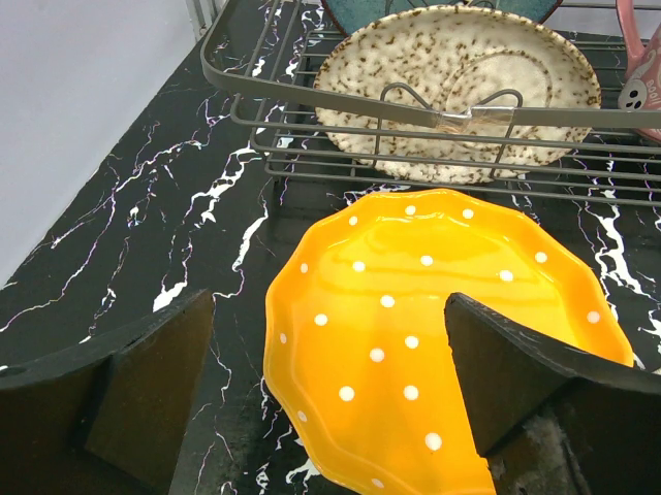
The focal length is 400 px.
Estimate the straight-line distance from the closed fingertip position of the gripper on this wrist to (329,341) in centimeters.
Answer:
8.9

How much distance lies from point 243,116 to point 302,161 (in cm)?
8.2

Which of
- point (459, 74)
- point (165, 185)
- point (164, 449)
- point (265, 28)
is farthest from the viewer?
point (265, 28)

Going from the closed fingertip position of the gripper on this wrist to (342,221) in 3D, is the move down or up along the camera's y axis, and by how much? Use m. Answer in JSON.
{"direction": "up", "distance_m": 0.039}

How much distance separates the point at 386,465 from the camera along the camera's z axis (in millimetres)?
196

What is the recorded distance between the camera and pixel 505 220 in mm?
262

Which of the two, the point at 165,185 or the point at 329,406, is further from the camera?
the point at 165,185

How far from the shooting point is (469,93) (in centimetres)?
25.2

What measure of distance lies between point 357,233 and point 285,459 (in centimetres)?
14.1

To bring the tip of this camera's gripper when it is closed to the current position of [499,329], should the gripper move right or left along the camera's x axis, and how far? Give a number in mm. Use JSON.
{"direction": "right", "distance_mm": 46}

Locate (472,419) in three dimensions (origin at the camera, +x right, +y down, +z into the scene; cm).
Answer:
(4.3, 5.1, 12.1)

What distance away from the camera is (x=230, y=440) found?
8.31 inches

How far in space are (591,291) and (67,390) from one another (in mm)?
253

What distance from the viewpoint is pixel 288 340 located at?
22.6cm

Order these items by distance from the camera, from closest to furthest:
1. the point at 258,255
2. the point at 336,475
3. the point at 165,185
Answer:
the point at 336,475 → the point at 258,255 → the point at 165,185

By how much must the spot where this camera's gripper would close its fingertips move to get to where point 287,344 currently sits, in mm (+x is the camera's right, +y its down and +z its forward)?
(-23, 33, 75)

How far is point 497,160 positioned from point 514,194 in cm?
3.2

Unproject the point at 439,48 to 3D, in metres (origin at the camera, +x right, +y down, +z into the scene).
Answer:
(0.064, -0.122, 0.240)

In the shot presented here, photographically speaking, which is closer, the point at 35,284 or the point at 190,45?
the point at 35,284

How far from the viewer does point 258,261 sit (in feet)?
0.900

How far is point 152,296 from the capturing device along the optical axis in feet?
0.856

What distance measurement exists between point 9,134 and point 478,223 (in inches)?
12.95

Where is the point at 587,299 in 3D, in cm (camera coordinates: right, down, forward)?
(14.7, 2.8, 23.1)

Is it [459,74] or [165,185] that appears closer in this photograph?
[459,74]

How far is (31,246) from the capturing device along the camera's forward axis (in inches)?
11.29

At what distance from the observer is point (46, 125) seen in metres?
0.303

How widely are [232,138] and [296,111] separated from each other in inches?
2.39
